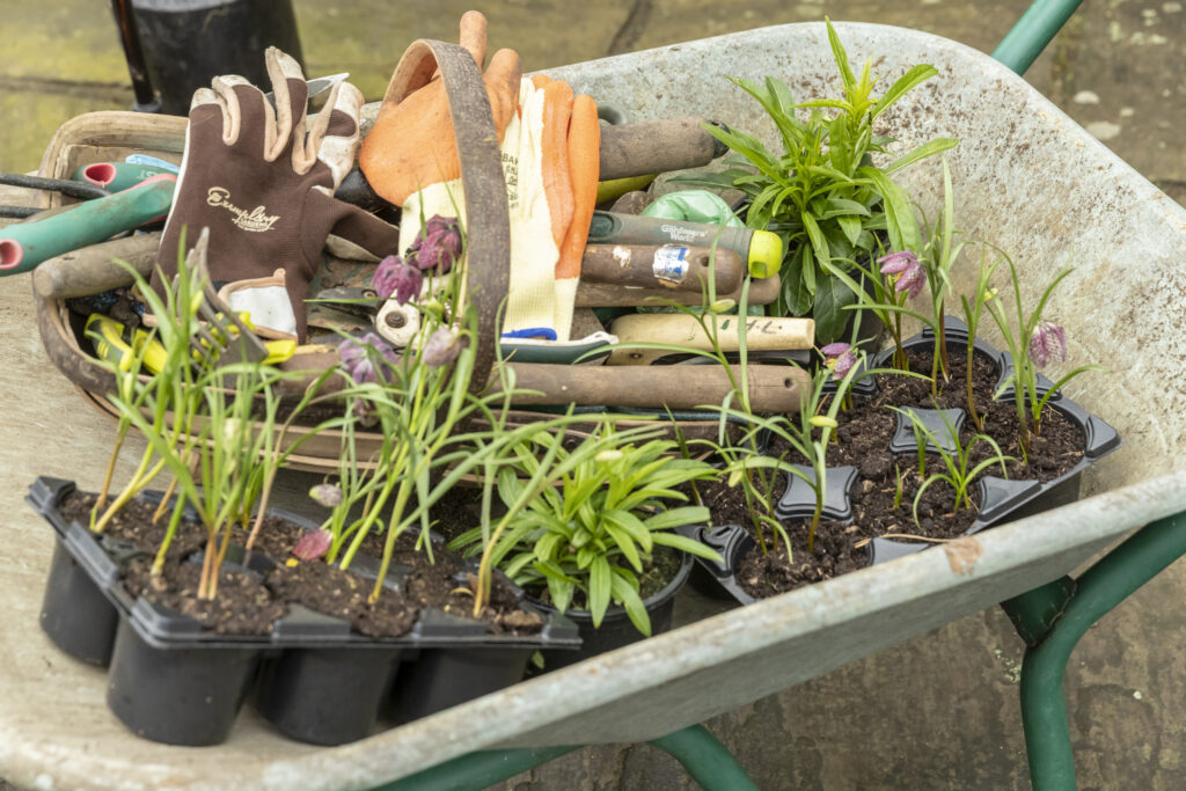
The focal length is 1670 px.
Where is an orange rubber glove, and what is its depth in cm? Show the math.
Position in the image: (581, 203)
Edge pixels: (564, 327), (591, 99)
Apparent size = √((591 − 564)² + (327 − 99)²) = 230 px
True size ≈ 18.4 cm
Depth = focal length × true size / apparent size = 1670 × 18.4 / 230 = 133.6 cm
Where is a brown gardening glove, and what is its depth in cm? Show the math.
Position in the image: (269, 188)
Edge pixels: (266, 326), (272, 48)
Apparent size = √((272 − 266)² + (326 − 48)²) = 278 px
True size ≈ 21.4 cm
Depth = focal length × true size / apparent size = 1670 × 21.4 / 278 = 128.6 cm
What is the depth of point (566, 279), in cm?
131.6
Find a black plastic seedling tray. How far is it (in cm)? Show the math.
Position in the image: (263, 666)
Edge pixels: (45, 620), (577, 647)
Apparent size = √((577 − 45)² + (647 − 620)²) = 533 px
True size ≈ 33.4 cm
Depth = focal length × true size / apparent size = 1670 × 33.4 / 533 = 104.6 cm
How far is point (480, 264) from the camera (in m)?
1.164
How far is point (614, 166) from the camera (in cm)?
139.6
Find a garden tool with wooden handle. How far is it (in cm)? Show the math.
Position in the image: (619, 386)
Edge pixels: (280, 364), (806, 389)
Apparent size = √((806 − 280)² + (389 − 364)²) = 527 px
True size ≈ 39.4 cm
Depth = focal length × true size / apparent size = 1670 × 39.4 / 527 = 124.9 cm
